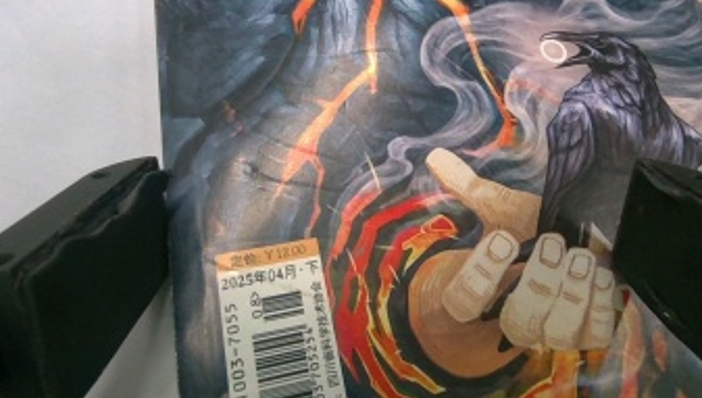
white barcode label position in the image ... (276, 346)
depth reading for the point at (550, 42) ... 103 millimetres
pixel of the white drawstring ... no white drawstring visible
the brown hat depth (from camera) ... not in frame
